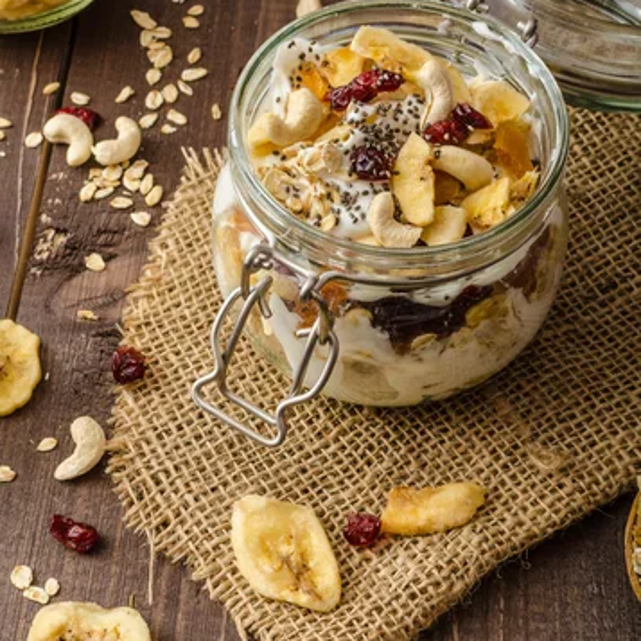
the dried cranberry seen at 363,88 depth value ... 637 millimetres
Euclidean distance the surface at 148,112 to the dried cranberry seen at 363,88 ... 151 millimetres
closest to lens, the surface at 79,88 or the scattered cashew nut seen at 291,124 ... the scattered cashew nut seen at 291,124
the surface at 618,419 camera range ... 681 millimetres
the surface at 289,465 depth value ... 674 millimetres
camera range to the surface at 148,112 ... 770 millimetres
